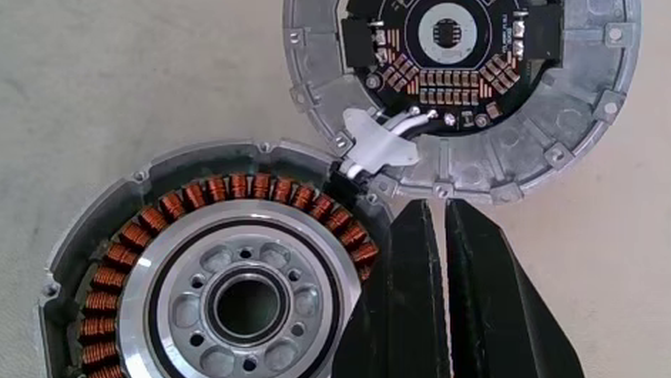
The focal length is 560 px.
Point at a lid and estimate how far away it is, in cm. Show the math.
Position in the image: (462, 0)
Endpoints: (286, 47), (640, 2)
Size in pixels = √((640 − 286)² + (47 − 2)²) = 357 px
Actual size ≈ 8.5 cm
Distance from the camera = focal length × actual size ÷ size in pixels = 560 × 8.5 ÷ 357 = 13.3 cm
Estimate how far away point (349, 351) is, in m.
0.068
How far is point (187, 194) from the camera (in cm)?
14.3
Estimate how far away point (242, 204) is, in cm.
14.4
